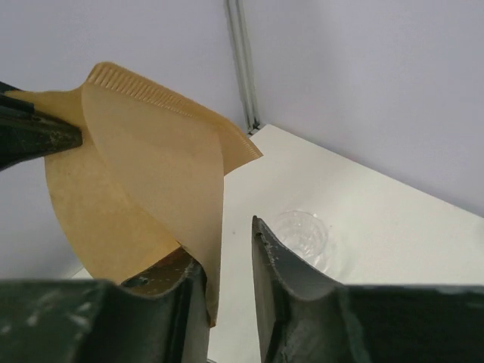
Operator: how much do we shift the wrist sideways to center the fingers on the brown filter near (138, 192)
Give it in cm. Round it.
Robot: 4 to the left
